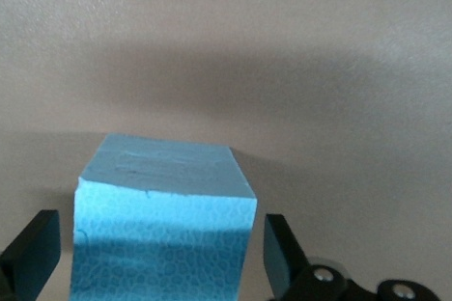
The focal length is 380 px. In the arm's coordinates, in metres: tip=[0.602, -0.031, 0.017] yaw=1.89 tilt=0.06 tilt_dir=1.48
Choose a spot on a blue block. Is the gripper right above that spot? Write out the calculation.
Blue block: at (164, 246)
Where the gripper would land: (162, 238)
Error right in the image ~ 0.003 m
Error up in the image ~ 0.021 m (measured parallel to the ground, though from here the point appears below the landing spot)
Image right, in the arm's axes = (cos(yaw), sin(yaw)) = (cos(1.89), sin(1.89)) = (-0.314, 0.949)
Image up, in the arm's axes = (-sin(yaw), cos(yaw)) = (-0.949, -0.314)
Move = error right * image right + error up * image up = 0.003 * (-0.314, 0.949) + 0.021 * (-0.949, -0.314) = (-0.021, -0.004) m
Goal = tip + move = (0.602, -0.031) + (-0.021, -0.004) = (0.581, -0.035) m
Distance to move = sqrt((-0.021)**2 + (-0.004)**2) = 0.021 m
Lined up (within 0.02 m)? 0.021 >= 0.02, so no
